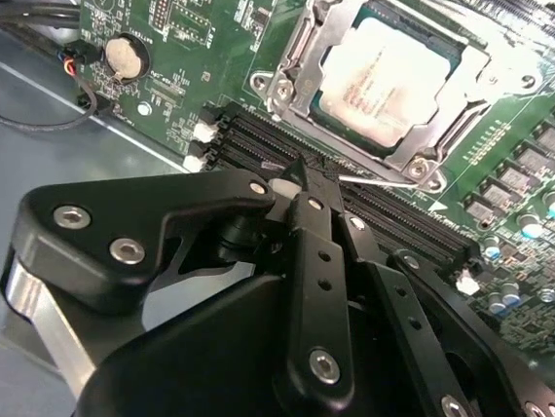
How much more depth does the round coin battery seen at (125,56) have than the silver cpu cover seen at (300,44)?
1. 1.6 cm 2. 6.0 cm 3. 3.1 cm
3.
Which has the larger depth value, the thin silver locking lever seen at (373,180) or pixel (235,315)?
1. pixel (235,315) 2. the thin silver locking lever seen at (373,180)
2.
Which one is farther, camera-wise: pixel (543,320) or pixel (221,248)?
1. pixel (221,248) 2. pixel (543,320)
2.
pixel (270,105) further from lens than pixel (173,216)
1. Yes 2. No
1.
